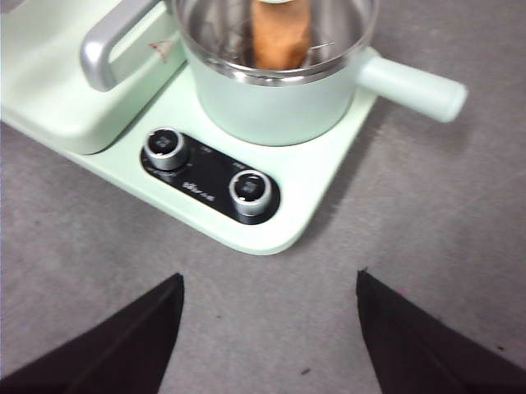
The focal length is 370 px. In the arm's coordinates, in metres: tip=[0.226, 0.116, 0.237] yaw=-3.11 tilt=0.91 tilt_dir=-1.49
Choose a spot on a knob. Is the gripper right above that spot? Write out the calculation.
Knob: pixel (165, 147)
Where the gripper would land: (282, 363)
Gap right in the image ≈ -0.097 m
Gap up in the image ≈ 0.156 m
Image right, in the arm's axes = (cos(yaw), sin(yaw)) = (cos(-3.11), sin(-3.11)) = (-1.000, -0.032)
Image up, in the arm's axes = (-sin(yaw), cos(yaw)) = (0.032, -1.000)
Move = gap right · image right + gap up · image up = -0.097 · (-1.000, -0.032) + 0.156 · (0.032, -1.000) = (0.102, -0.153) m
New position = tip + move = (0.226, 0.116) + (0.102, -0.153) = (0.328, -0.037) m
Distance to move = √(0.102² + (-0.153)²) = 0.184 m
Lined up (within 0.02 m)? 0.184 ≥ 0.02, so no
